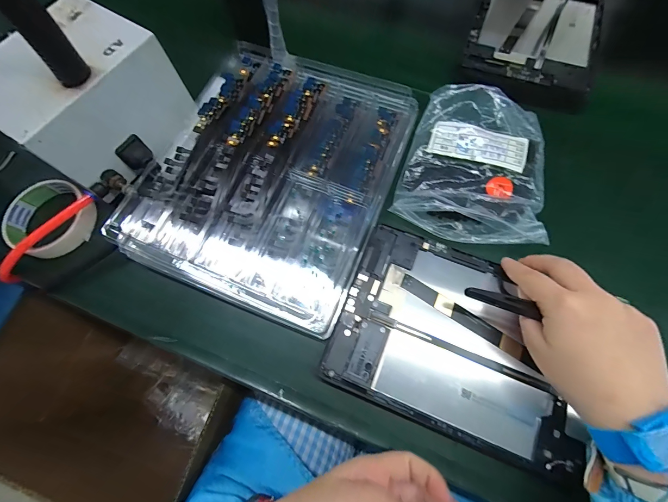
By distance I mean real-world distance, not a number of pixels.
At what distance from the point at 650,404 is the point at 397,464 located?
161mm

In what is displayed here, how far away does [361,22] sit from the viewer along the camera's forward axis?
859mm

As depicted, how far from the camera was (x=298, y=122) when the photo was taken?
0.32 m

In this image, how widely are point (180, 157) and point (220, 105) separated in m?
0.07

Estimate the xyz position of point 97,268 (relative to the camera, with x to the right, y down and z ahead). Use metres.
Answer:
(-0.245, 0.019, 0.317)

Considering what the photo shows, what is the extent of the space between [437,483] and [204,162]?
335 mm

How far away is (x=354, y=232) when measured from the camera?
300 millimetres

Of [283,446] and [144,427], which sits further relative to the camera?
[144,427]

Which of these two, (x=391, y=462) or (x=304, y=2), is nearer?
(x=391, y=462)

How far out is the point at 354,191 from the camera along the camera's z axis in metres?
0.31

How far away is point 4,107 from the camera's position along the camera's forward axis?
26.6cm

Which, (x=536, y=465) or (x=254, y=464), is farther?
(x=254, y=464)

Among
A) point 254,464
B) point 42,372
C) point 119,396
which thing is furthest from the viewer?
point 119,396

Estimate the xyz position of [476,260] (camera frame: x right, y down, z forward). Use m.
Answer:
(0.133, 0.009, 0.286)

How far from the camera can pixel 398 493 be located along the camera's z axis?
223mm

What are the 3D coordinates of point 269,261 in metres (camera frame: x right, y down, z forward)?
(-0.062, 0.010, 0.294)

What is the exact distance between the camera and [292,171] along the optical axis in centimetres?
30.8

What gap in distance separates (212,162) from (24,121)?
0.502ft

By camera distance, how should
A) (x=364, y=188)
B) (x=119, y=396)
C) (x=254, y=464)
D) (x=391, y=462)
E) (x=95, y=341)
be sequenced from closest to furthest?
(x=391, y=462) < (x=364, y=188) < (x=254, y=464) < (x=95, y=341) < (x=119, y=396)

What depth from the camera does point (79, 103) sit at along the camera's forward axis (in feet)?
0.88

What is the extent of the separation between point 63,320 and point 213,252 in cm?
51.9

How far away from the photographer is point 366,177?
31.7cm

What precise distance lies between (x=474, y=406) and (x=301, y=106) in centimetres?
32.7
